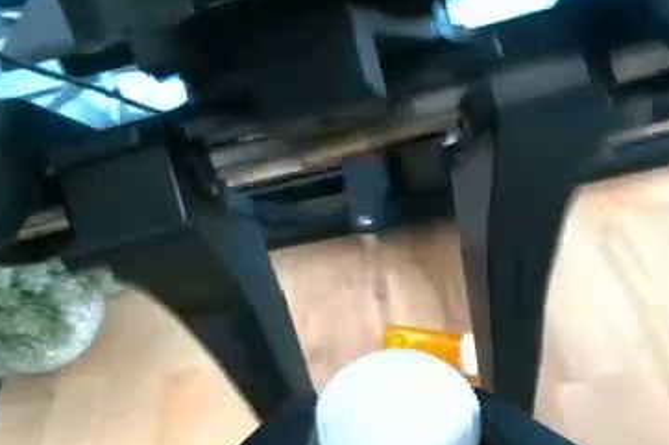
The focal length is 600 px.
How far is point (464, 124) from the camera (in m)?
0.140
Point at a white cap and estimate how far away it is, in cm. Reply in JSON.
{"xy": [398, 403], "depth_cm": 9.3}
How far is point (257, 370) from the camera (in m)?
0.149
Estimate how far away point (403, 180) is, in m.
0.477
